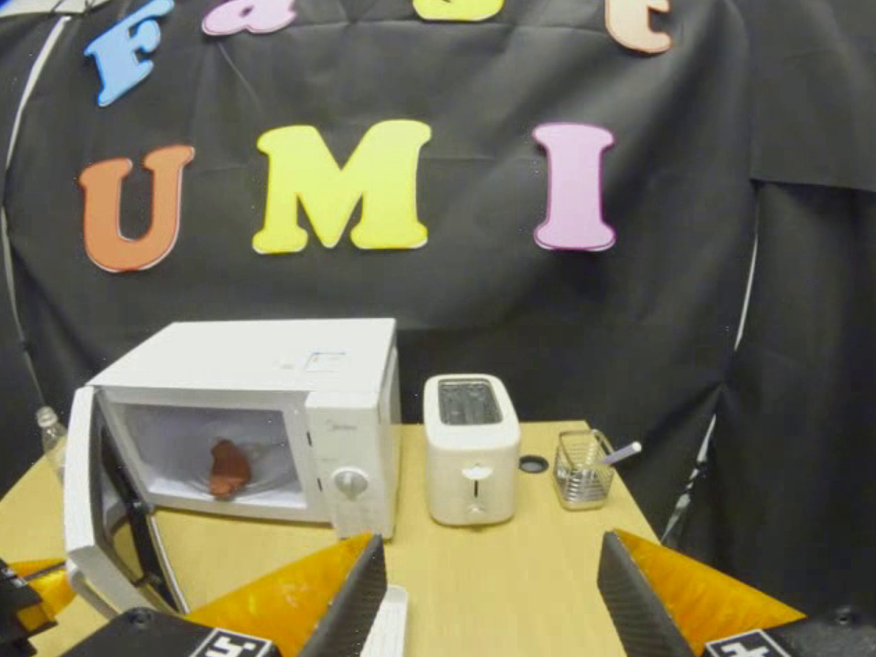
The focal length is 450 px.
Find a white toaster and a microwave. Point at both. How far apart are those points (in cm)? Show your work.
White toaster: at (469, 416), depth: about 63.8 cm
Microwave: at (234, 422), depth: about 66.7 cm
Difference across the image: about 39.9 cm
Depth difference = 66.7 - 63.8 = 2.9 cm
Distance = sqrt(difference across the image^2 + depth difference^2) = sqrt(39.9^2 + 2.9^2) = 40.0 cm
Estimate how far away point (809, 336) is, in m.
0.72
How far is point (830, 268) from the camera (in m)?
0.64
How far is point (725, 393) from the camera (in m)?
1.02
